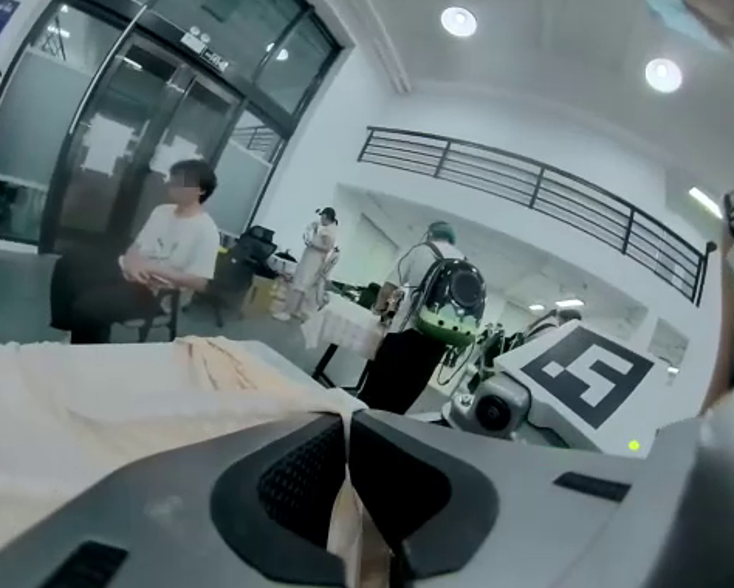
What's the length of the vector from the chair at (x=174, y=297) to pixel (x=308, y=277)?
about 2.23m
i need the depth for pixel (x=205, y=313)
about 1.99m
Guess how far pixel (x=308, y=277) is from the lens.
about 3.13m
what is distance of the chair at (x=174, y=297) to the camera
about 0.91m
how far pixel (x=127, y=232) from pixel (x=205, y=313)
about 1.34m
